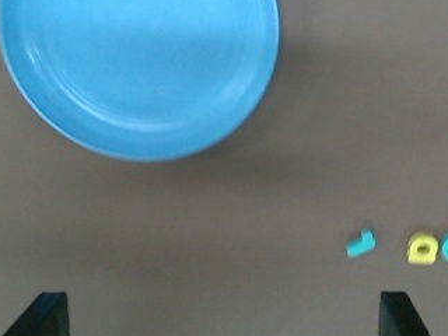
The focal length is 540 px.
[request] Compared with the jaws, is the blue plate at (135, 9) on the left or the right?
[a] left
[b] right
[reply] a
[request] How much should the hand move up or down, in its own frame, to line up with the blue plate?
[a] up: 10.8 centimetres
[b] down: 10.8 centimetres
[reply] a
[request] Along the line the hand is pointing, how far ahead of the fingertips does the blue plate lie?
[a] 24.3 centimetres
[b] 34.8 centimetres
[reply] a
